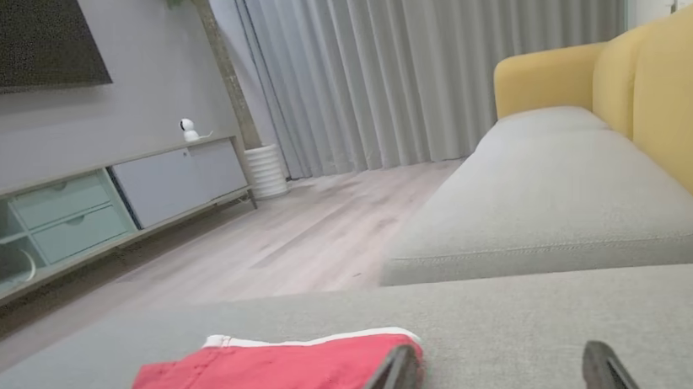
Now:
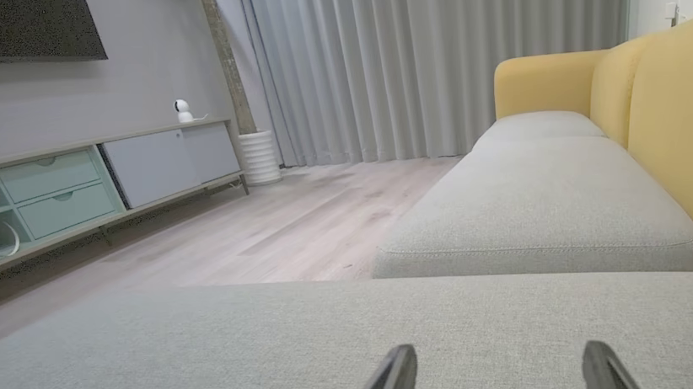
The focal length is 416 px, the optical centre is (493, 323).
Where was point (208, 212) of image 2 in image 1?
[218, 228]
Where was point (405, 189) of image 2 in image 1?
[411, 195]
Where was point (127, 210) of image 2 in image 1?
[139, 231]
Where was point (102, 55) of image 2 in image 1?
[107, 80]
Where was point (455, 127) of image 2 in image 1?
[457, 129]
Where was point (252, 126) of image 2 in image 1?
[257, 141]
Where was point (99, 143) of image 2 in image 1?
[108, 166]
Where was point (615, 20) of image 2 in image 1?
[613, 12]
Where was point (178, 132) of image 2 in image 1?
[184, 151]
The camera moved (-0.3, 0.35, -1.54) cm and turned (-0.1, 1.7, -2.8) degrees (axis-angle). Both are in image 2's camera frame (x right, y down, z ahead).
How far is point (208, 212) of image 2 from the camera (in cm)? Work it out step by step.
Match in image 1: (218, 228)
Lens distortion: small
With the camera's turn undone = (218, 228) rotated by (0.1, -1.7, 2.8) degrees = (205, 211)
Shift in x = 205 - 208 = -3 px, too small to triangulate
Estimated depth ≈ 256.7 cm
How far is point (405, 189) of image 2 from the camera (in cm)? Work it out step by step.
Match in image 1: (411, 195)
Lens distortion: small
With the camera's turn undone = (411, 195) rotated by (0.1, -1.7, 2.8) degrees = (404, 189)
Shift in x = 404 - 405 = -1 px, too small to triangulate
Estimated depth ≈ 263.1 cm
